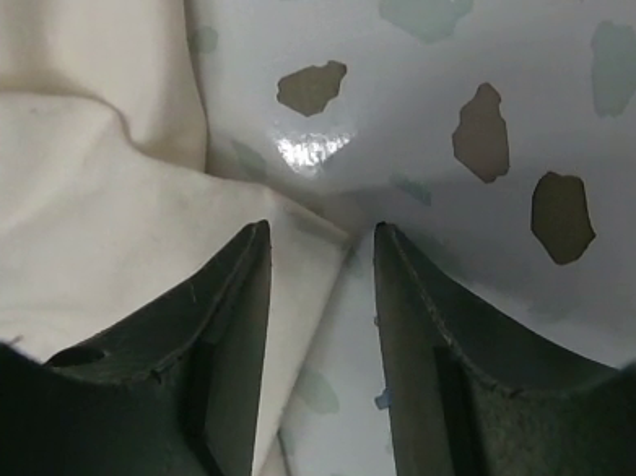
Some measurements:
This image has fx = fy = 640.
Q: What distance is the cloth at 0,184 from the robot's fingertips (cm)?
A: 10.6
